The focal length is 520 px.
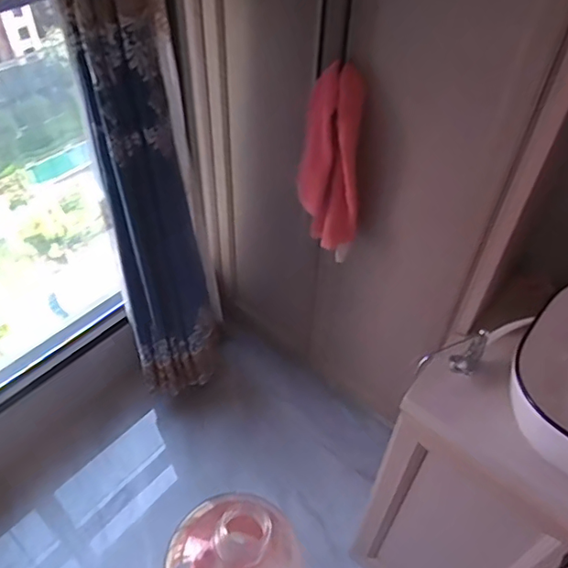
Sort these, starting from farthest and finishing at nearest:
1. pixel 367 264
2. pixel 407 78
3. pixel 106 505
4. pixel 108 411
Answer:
pixel 108 411, pixel 106 505, pixel 367 264, pixel 407 78

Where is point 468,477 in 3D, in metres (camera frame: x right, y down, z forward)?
(0.281, 0.295, 0.799)

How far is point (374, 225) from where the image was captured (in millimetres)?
1215

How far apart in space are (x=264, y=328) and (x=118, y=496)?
66.7cm

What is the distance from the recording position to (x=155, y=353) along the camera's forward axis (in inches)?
57.52

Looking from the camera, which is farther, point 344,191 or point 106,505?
point 106,505

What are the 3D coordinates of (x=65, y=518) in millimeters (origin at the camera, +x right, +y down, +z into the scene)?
(-584, 626, 1404)

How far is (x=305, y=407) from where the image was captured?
1636 millimetres

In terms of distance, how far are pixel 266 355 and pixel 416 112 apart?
1.00 m

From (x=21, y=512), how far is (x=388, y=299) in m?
1.15

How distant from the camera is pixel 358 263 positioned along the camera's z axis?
1300 mm

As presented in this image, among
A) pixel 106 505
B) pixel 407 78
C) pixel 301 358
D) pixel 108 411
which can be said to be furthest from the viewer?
pixel 301 358

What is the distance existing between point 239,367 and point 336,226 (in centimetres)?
81.4

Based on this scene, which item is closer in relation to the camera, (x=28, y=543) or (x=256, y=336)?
(x=28, y=543)

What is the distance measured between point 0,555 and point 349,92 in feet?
4.46

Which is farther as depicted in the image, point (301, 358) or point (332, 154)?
point (301, 358)

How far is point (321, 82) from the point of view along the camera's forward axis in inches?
39.10

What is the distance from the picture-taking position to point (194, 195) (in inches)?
58.60

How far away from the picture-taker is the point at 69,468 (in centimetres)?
149.1

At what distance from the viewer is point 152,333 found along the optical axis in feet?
4.59

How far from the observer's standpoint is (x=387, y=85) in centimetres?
100.2

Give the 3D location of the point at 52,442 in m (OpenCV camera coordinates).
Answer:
(-0.677, 0.465, 1.537)

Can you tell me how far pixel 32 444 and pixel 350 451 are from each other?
0.92 metres
